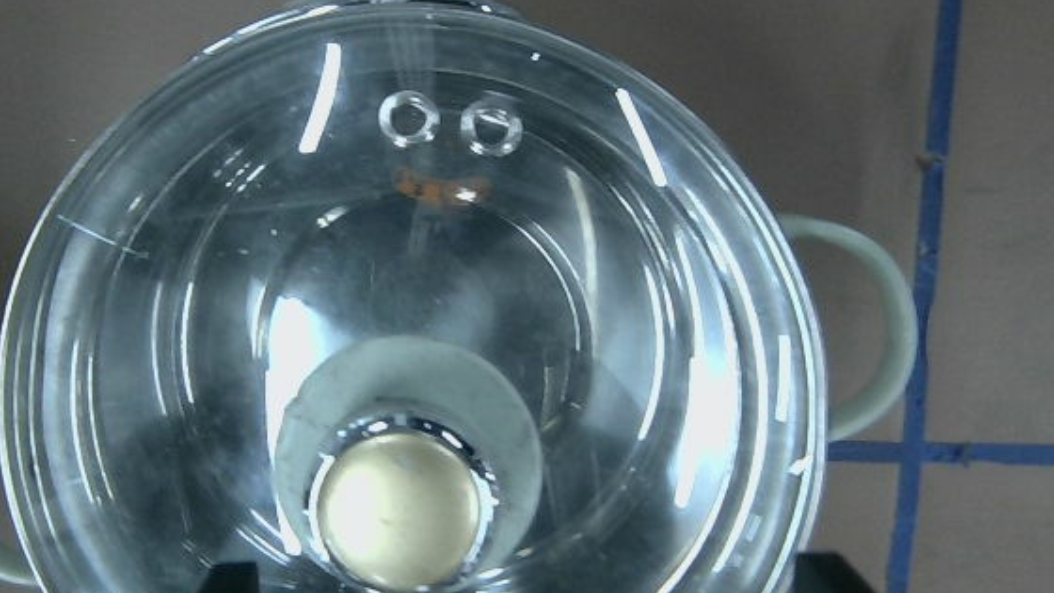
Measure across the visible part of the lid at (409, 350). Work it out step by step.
Physical size ~ 23.7 cm
Edge pixels: (2, 350), (819, 350)
Apparent size = 819 - 2 = 817 px
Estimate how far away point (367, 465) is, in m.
0.193
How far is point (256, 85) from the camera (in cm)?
25.4
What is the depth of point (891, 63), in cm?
37.5
